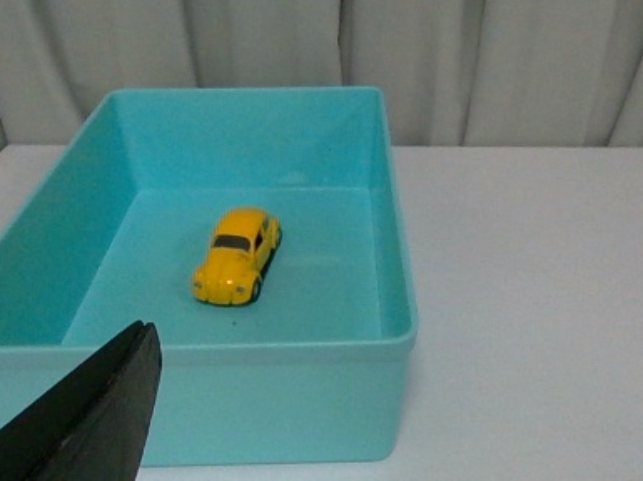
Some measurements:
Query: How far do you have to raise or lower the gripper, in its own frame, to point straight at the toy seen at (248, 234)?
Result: 203 millimeters down.
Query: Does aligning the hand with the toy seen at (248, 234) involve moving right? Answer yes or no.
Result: No.
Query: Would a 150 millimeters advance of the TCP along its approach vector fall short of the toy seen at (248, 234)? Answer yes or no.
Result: Yes.
